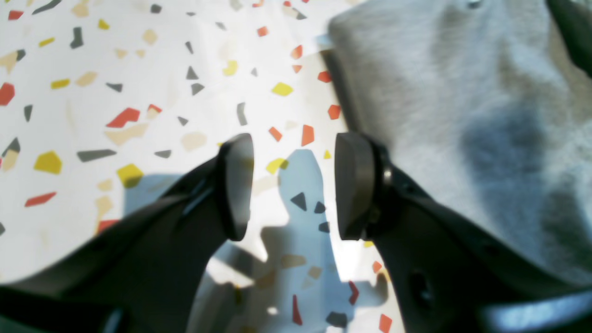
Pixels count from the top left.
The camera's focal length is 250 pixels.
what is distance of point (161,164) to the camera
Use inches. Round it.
5
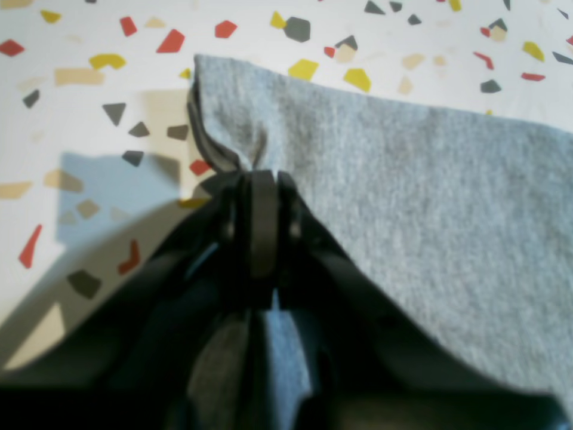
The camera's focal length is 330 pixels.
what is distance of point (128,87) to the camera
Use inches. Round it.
6
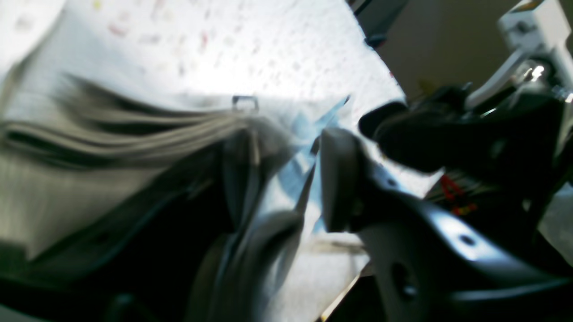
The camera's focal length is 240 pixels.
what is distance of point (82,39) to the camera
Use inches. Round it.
7
